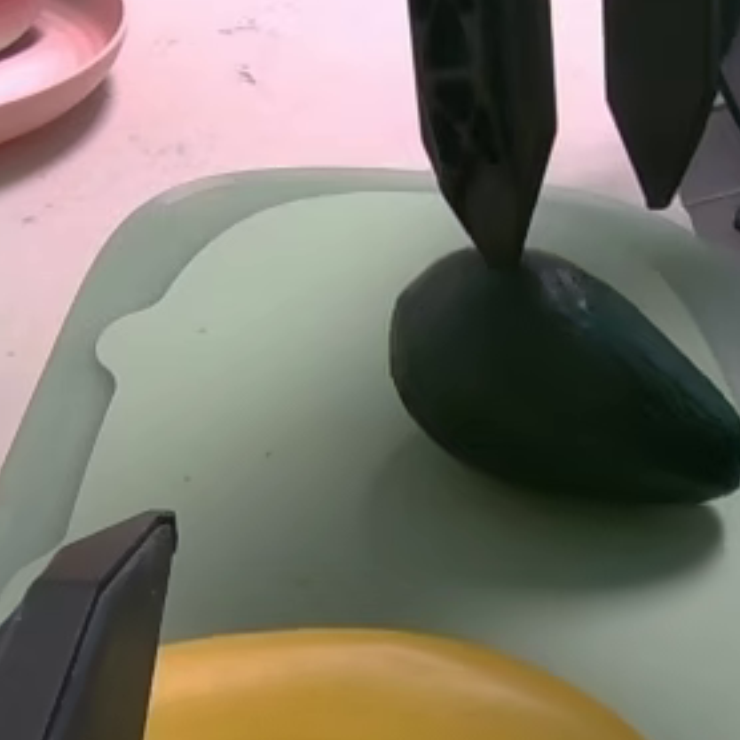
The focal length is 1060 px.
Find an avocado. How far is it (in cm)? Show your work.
Location: (539, 379)
Edges: (531, 488), (608, 287)
Span in the image = sqrt((608 - 531)^2 + (488 - 287)^2) = 215 px
Actual span ≈ 5.5 cm
Depth = focal length * actual span / span in the image = 1060 * 5.5 / 215 = 27.1 cm
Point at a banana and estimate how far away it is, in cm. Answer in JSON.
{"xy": [451, 738], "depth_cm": 20.0}
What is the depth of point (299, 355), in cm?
32.9
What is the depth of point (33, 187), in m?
0.395
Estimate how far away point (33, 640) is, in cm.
9.5
